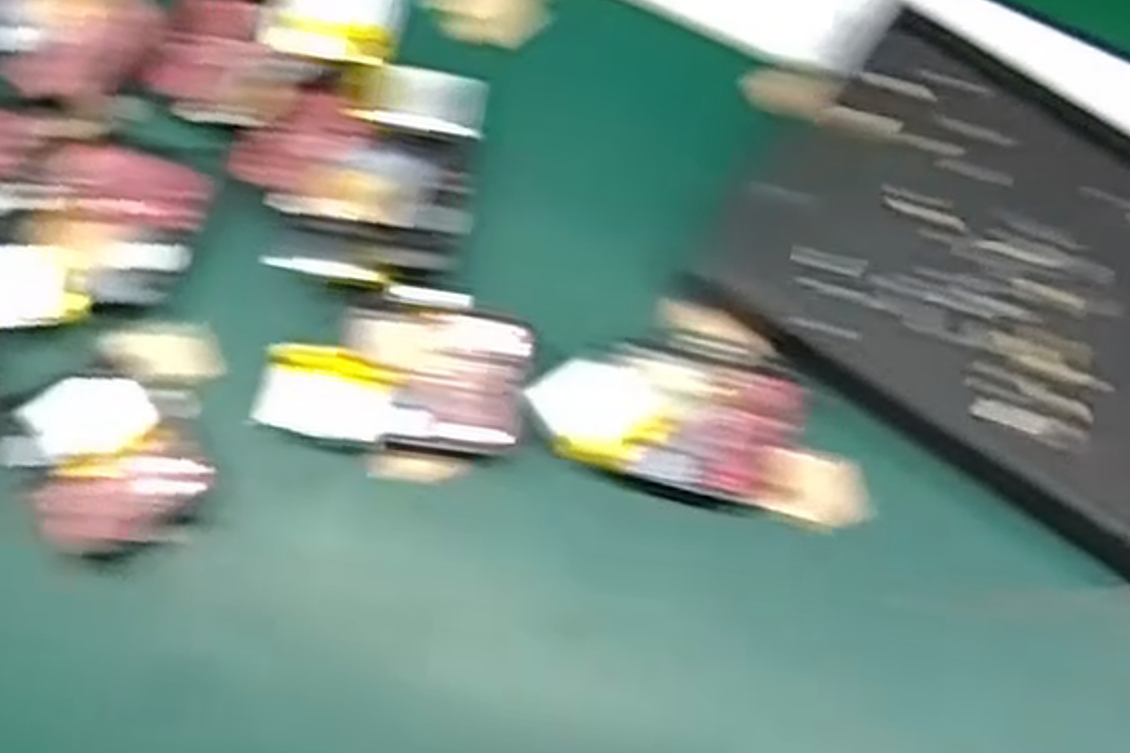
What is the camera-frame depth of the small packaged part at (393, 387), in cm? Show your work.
Opposite edges: (266, 359), (528, 384)
True size across the view ≈ 6.2 cm
Size in pixels = √((528 − 266)² + (384 − 359)²) = 263 px
Focal length ≈ 1460 px
Distance from the camera = focal length × true size ÷ size in pixels = 1460 × 6.2 ÷ 263 = 34.4 cm
